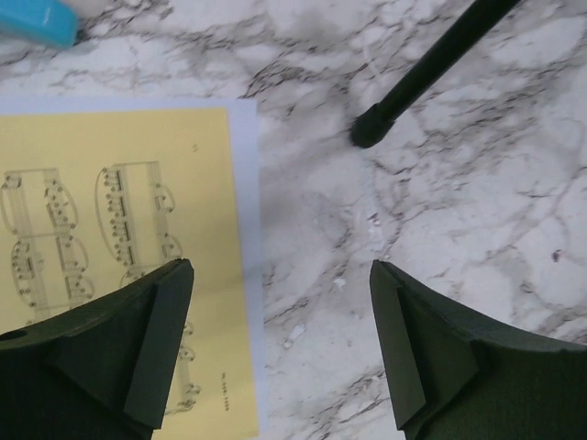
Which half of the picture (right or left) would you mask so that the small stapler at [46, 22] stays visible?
right
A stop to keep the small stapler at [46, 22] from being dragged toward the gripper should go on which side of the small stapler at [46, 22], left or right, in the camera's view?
right
